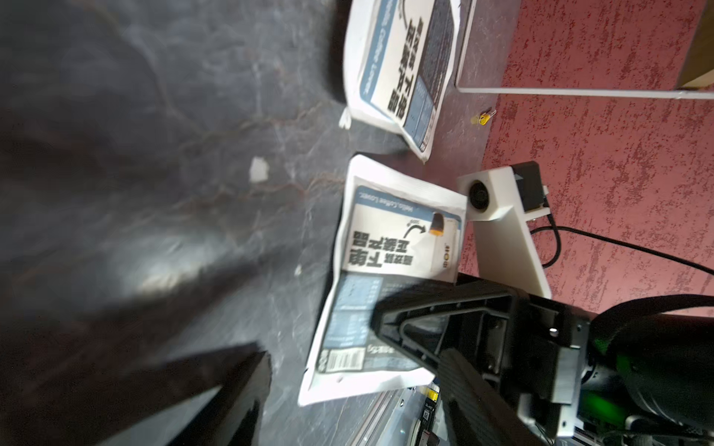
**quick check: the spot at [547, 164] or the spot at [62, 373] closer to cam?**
the spot at [62, 373]

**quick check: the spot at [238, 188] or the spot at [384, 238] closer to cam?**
the spot at [238, 188]

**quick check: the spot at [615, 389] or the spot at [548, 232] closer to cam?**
the spot at [615, 389]

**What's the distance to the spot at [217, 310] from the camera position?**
75 millimeters

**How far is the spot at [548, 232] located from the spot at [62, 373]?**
767 millimeters

